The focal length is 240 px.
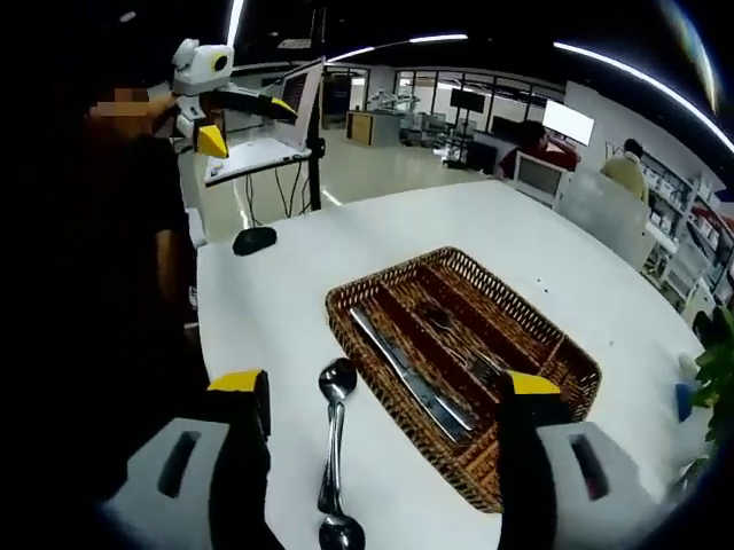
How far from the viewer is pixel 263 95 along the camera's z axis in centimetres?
25.3

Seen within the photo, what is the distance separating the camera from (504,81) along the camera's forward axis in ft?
13.438

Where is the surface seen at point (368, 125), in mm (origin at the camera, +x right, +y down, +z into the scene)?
(-256, -3013, 4496)

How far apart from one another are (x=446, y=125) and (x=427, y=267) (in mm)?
6349

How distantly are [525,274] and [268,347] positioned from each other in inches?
19.90

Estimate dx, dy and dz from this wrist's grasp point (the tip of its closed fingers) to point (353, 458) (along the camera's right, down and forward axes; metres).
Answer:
(-0.040, 0.147, 0.067)

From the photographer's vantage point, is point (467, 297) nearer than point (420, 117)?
Yes

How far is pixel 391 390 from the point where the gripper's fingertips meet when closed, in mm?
112

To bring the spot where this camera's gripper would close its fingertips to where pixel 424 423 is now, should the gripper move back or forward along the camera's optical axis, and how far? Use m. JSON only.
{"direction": "forward", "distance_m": 0.099}

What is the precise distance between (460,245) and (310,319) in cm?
35.7

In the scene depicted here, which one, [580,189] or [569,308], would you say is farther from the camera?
[580,189]

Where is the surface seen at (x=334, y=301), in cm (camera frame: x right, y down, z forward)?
(-6.4, 4.7, 32.6)

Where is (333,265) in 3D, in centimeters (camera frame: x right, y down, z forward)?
(-8.7, -0.4, 43.8)

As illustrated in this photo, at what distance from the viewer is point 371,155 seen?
4.286 metres

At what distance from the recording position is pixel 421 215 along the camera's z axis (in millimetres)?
618

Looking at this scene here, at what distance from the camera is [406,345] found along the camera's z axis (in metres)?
0.313

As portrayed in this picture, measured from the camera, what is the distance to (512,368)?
27.5 centimetres

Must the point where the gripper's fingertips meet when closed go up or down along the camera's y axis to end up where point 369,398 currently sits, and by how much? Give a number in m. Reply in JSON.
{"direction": "down", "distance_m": 0.099}

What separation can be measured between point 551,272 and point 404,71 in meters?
7.561

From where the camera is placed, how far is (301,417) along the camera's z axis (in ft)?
0.740

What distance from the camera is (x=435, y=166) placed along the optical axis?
4048 mm

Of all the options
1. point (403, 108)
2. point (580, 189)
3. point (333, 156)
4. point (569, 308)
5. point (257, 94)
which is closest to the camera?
point (257, 94)

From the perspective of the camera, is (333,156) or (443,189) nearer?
(443,189)

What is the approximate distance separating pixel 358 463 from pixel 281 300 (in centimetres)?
26.5

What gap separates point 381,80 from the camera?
556.1 centimetres

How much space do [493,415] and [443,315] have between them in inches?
6.69

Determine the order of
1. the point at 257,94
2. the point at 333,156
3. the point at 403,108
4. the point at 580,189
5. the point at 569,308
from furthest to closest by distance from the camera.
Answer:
the point at 403,108, the point at 333,156, the point at 580,189, the point at 569,308, the point at 257,94
